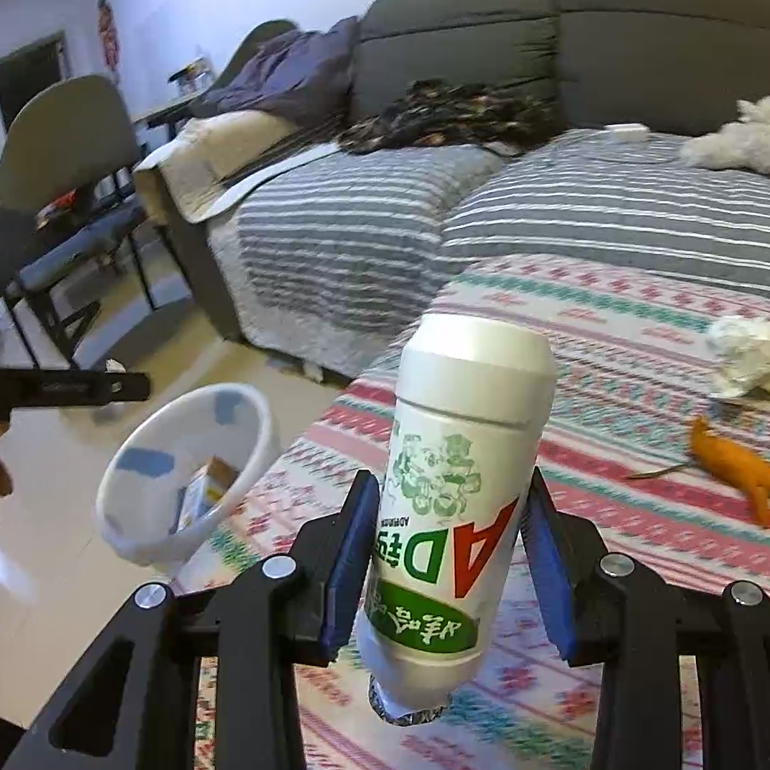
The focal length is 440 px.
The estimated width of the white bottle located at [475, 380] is 0.033 m.
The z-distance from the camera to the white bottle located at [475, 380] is 0.097 m.
